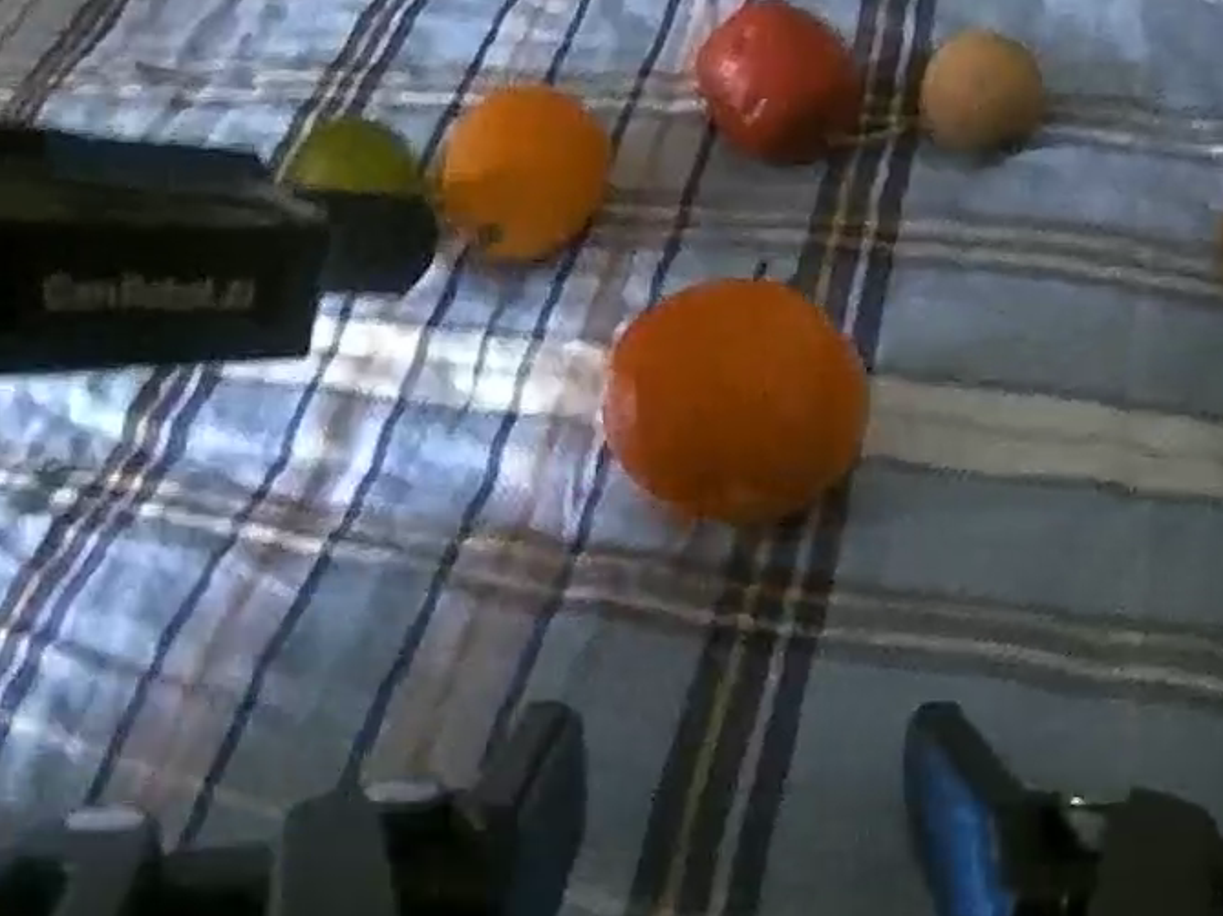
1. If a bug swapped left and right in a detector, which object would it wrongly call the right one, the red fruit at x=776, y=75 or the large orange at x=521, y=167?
the large orange
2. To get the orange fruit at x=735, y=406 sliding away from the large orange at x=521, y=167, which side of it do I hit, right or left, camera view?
left
